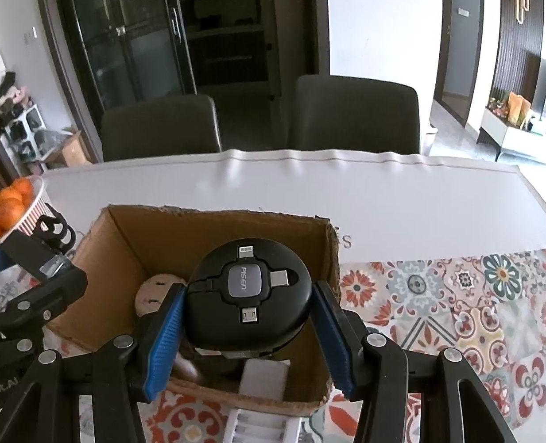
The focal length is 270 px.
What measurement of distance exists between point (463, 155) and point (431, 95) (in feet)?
3.591

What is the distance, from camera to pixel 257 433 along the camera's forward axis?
0.218 metres

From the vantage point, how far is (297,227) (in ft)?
0.756

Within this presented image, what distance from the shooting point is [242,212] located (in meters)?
0.236

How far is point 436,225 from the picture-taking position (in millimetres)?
415

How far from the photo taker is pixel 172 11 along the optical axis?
1.011 metres

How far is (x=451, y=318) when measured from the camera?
0.974 feet

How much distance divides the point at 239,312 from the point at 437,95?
3.965 m

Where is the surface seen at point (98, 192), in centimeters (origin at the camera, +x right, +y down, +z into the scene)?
(-39.7, -6.5, 53.2)

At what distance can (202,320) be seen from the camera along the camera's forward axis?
97 millimetres

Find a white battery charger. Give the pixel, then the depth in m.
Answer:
(266, 431), 0.220 m

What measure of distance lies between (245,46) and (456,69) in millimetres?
2674

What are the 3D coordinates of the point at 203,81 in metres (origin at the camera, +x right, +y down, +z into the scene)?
(-0.807, -1.707, 2.920)

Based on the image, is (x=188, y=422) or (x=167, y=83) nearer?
(x=188, y=422)

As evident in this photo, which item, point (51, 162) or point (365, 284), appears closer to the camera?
point (365, 284)

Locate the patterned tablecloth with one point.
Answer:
(488, 311)

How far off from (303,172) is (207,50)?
9.709ft

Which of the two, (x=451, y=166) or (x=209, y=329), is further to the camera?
(x=451, y=166)

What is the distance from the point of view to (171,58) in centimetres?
122.2

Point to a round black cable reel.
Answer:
(249, 303)
